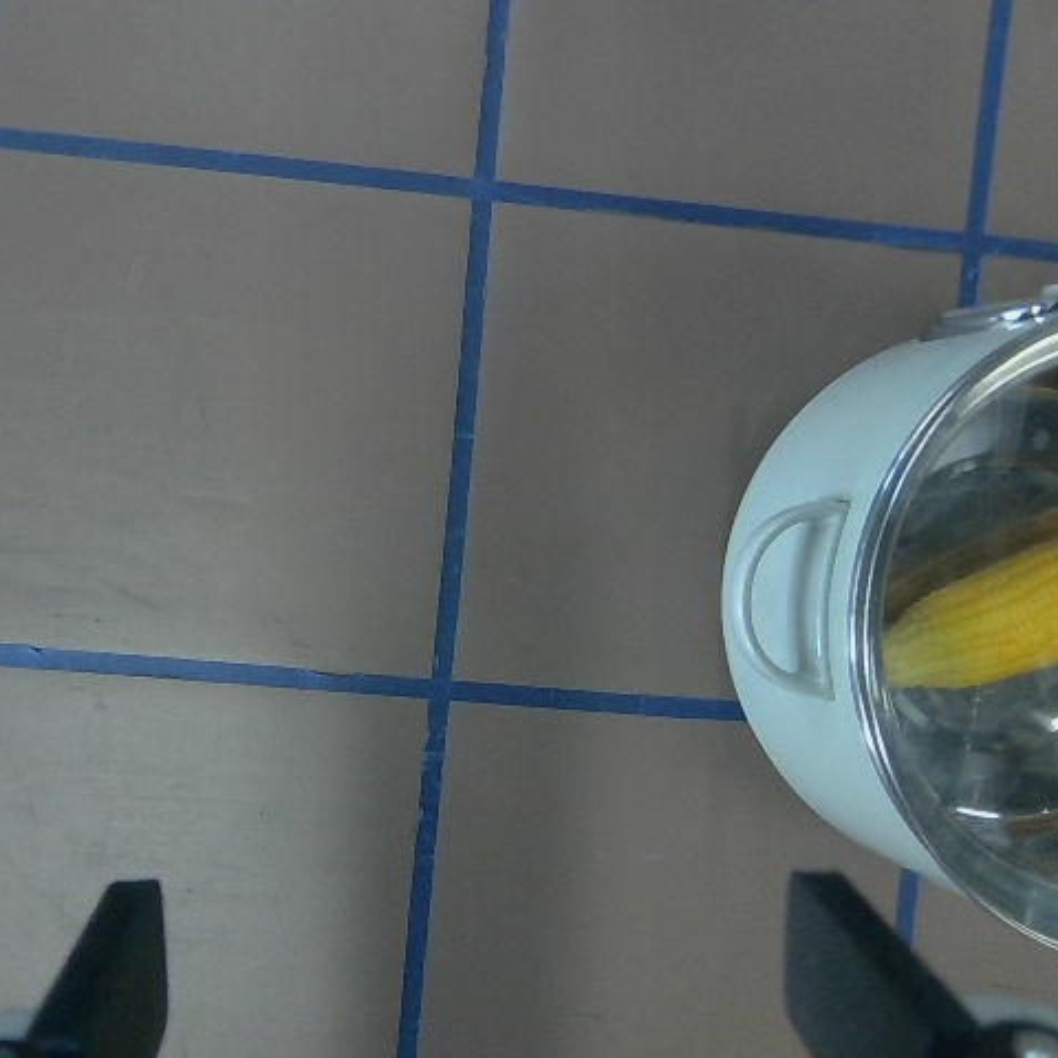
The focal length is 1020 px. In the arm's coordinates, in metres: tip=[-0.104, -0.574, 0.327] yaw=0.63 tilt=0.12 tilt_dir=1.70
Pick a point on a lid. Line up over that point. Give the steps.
Lid: at (970, 560)
Where the gripper would land: (376, 652)
Error right in the picture ≈ 0.261 m
Error up in the picture ≈ 0.042 m
Picture right, in the arm's axes = (cos(yaw), sin(yaw)) = (cos(0.63), sin(0.63)) = (0.808, 0.589)
Picture up, in the arm's axes = (-sin(yaw), cos(yaw)) = (-0.589, 0.808)
Move = error right × picture right + error up × picture up = 0.261 × (0.808, 0.589) + 0.042 × (-0.589, 0.808) = (0.186, 0.188) m
New position = tip + move = (-0.104, -0.574) + (0.186, 0.188) = (0.082, -0.386) m
Length of the move = √(0.186² + 0.188²) = 0.264 m
Lined up before the move (within 0.02 m)? 0.264 ≥ 0.02, so no
